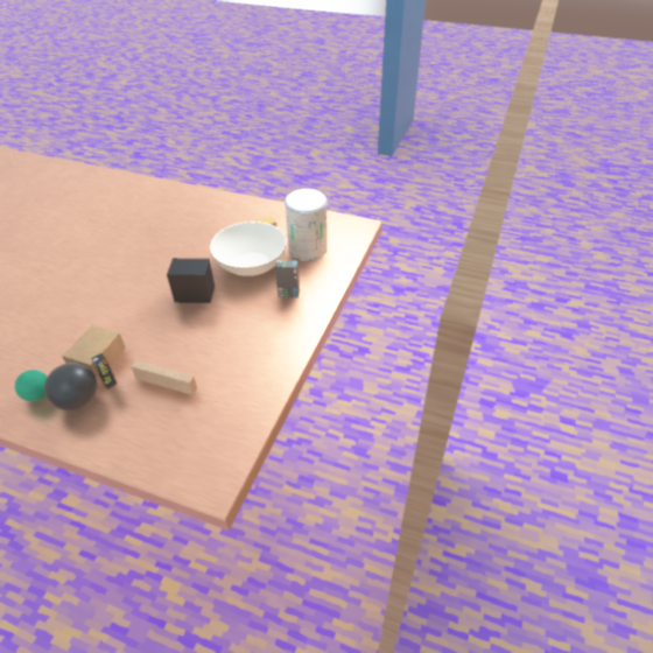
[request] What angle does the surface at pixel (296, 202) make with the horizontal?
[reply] 1°
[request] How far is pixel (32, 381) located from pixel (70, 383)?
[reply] 71 millimeters
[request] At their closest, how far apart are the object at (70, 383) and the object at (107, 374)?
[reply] 7 millimeters
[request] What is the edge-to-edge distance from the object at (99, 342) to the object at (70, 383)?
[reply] 8 millimeters
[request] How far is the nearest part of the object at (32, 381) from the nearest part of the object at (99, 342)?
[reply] 32 millimeters
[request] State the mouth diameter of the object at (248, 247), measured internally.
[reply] 131 millimeters
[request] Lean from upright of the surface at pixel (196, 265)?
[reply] 90°
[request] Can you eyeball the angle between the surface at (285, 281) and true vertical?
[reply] 0°
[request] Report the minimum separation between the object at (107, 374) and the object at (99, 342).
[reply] 13 millimeters
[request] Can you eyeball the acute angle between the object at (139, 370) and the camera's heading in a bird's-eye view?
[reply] 70°
